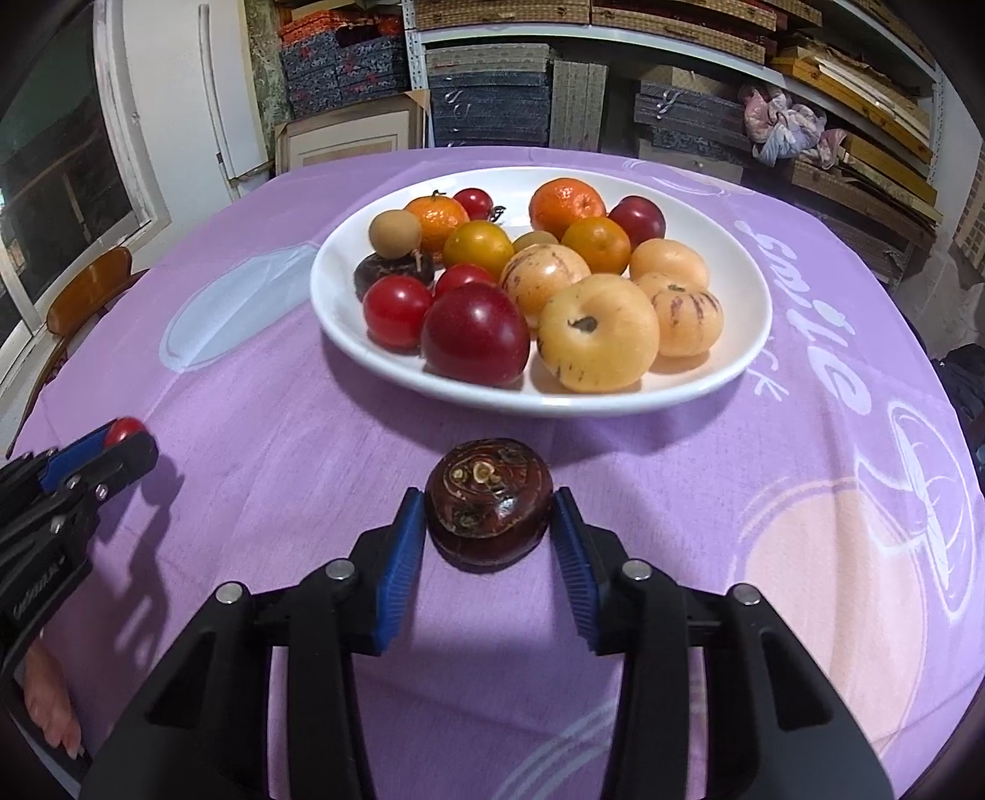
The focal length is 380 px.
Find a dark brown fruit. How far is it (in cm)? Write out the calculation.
Location: (490, 493)
Opposite edges: (425, 505), (551, 505)
Size in the image = 551 − 425 = 126 px
True size ≈ 3.8 cm
Distance from the camera = focal length × true size / size in the image = 380 × 3.8 / 126 = 11.5 cm
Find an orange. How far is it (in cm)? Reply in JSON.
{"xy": [562, 201], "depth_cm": 19.0}
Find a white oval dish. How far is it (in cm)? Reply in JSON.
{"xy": [737, 279], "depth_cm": 17.3}
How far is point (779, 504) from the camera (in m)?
0.117
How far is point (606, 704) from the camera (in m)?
0.083
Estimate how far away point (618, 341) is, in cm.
11.9
